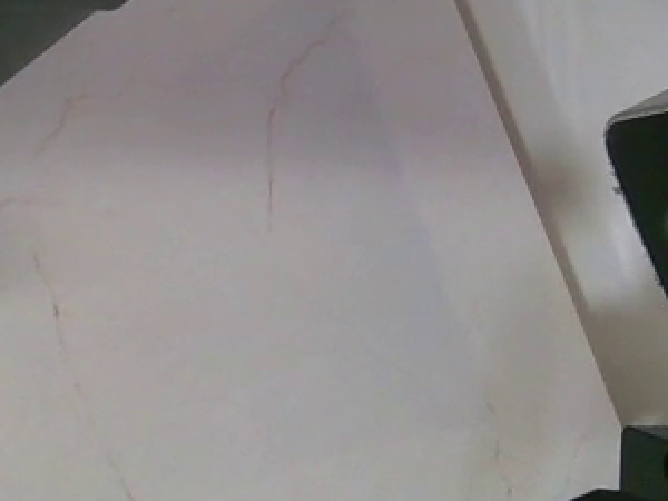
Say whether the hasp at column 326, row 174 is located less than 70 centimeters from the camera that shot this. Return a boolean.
The camera can't see the hasp from here.
Assess if the spot at column 203, row 223 is at a larger distance from the camera than the spot at column 430, row 192. Return a boolean.
False
Point to the table, then give the depth in cm.
column 219, row 226, 32.8 centimeters
